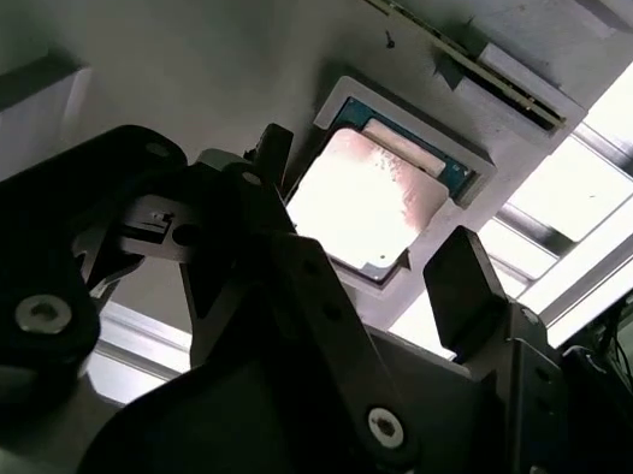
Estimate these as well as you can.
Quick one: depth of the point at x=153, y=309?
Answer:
It's roughly 20.7 centimetres from the lens.
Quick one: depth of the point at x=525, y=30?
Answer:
It's roughly 13.5 centimetres from the lens.
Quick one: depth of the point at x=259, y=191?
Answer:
It's roughly 11.3 centimetres from the lens.
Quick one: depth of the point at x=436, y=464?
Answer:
It's roughly 7.0 centimetres from the lens.
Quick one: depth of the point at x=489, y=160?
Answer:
It's roughly 14.9 centimetres from the lens.
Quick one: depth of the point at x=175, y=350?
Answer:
It's roughly 23.2 centimetres from the lens.
